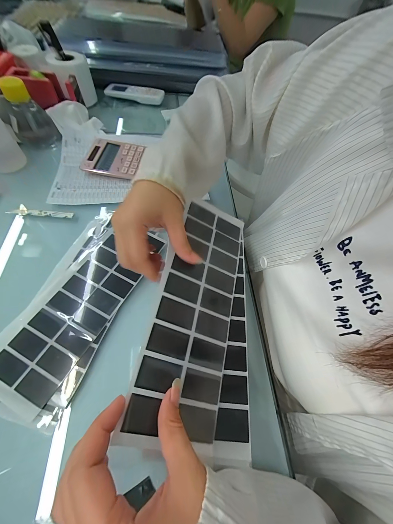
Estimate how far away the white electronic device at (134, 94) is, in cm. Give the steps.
Endpoints: (103, 90), (164, 98)
Physical span ~ 17.5 cm
Span in pixels = sqrt((164 - 103)**2 + (98 - 90)**2) = 62 px
Focal length ~ 200 px
Distance = focal length * physical span / span in pixels = 200 * 17.5 / 62 = 56.5 cm
